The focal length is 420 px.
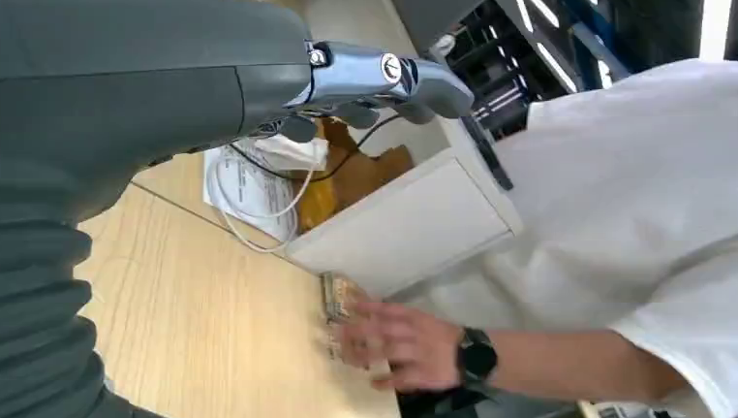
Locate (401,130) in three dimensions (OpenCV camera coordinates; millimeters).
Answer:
(57, -139, 747)

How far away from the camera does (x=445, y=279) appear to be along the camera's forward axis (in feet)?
2.11

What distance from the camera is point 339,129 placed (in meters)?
0.68

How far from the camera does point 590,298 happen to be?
0.55m

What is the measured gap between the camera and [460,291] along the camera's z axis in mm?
635

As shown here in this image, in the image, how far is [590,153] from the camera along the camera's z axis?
0.61m

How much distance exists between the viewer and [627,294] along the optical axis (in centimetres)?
52.8

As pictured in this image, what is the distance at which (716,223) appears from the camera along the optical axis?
0.48 metres

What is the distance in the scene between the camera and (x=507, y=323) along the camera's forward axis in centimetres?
60.3

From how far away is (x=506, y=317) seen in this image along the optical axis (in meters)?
0.60
